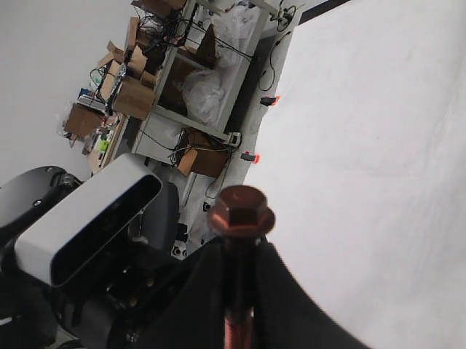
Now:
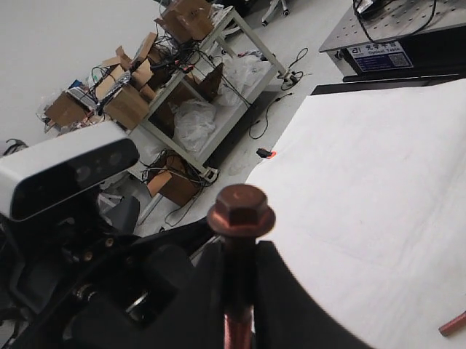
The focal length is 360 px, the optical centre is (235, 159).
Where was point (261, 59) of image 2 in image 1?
[249, 6]
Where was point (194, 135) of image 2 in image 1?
[206, 106]
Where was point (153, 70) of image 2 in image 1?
[146, 54]
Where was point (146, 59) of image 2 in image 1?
[136, 46]
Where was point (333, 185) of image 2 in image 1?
[342, 110]
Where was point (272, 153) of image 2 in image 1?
[276, 98]
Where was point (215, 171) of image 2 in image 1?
[238, 134]
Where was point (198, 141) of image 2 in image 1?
[212, 110]
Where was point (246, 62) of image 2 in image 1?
[235, 15]
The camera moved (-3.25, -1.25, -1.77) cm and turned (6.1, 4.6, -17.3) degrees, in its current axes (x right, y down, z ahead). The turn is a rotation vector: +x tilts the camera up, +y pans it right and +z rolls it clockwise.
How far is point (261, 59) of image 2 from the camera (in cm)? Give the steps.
Match in image 1: (249, 6)
Lens distortion: small
Corrected for the turn = (249, 6) rotated by (-6.1, -4.6, 17.3) degrees = (258, 56)
Shift in x = 258 - 261 = -3 px, too small to triangulate
Estimated depth: about 270.9 cm
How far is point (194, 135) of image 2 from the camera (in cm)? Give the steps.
Match in image 1: (206, 106)
Lens distortion: small
Corrected for the turn = (206, 106) rotated by (-6.1, -4.6, 17.3) degrees = (189, 133)
Shift in x = 189 - 194 = -5 px, too small to triangulate
Estimated depth: about 256.3 cm
